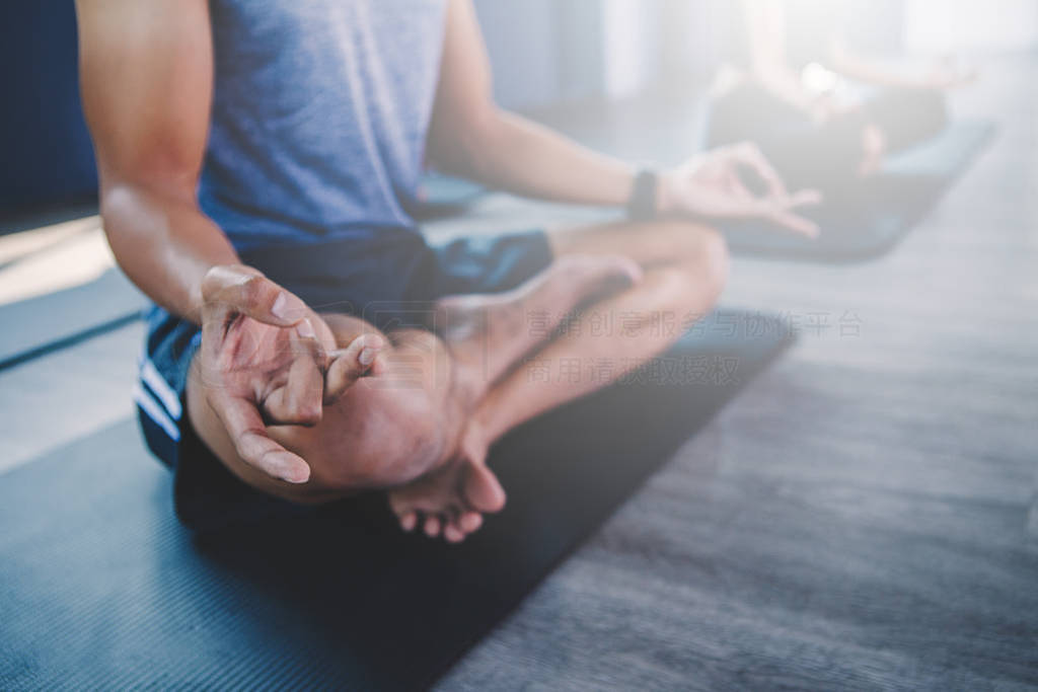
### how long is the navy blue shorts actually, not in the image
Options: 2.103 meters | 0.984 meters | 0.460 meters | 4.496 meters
0.460 meters

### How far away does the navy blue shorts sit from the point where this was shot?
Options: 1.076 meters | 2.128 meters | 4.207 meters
1.076 meters

